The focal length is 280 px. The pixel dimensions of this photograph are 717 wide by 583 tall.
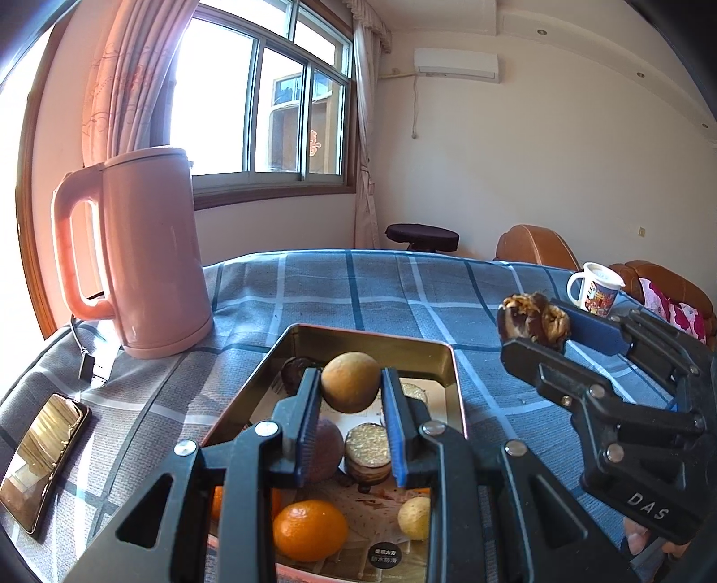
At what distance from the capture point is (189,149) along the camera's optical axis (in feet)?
3.007

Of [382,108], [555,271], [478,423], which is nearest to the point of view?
[478,423]

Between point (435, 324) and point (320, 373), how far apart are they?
256 mm

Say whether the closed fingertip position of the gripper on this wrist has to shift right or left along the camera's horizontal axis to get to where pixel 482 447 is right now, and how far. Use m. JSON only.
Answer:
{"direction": "right", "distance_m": 0.042}

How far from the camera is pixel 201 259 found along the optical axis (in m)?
1.075

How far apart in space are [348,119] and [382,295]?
2.234 m

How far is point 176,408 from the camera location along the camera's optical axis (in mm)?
192

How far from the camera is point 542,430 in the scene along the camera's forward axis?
0.184 m

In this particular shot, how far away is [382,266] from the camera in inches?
16.76

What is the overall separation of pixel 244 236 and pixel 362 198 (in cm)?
136.9

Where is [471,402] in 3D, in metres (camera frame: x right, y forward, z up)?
(0.110, 0.222, -0.087)

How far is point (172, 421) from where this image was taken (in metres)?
0.178

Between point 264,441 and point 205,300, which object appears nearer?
point 264,441

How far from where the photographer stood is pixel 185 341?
10.81 inches

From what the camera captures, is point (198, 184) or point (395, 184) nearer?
point (198, 184)

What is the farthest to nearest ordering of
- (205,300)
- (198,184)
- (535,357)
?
(198,184) → (205,300) → (535,357)

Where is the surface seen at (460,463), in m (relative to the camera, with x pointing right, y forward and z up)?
(0.030, 0.062, -0.043)

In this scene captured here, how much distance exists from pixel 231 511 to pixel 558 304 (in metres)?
0.163

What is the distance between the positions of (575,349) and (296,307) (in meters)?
0.410

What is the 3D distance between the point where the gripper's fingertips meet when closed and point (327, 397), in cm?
2.4

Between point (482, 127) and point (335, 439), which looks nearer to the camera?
point (335, 439)

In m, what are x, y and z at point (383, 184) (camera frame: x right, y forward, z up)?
(0.321, 2.461, 1.181)

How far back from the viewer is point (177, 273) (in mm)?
262

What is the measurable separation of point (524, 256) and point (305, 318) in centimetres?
148.1

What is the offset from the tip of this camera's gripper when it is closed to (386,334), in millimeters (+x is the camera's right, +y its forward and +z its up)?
(32, 111, 10)

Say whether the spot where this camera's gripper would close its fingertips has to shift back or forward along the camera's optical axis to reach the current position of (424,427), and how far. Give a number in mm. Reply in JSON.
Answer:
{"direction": "back", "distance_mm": 52}

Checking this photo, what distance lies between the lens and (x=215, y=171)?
1.104 meters
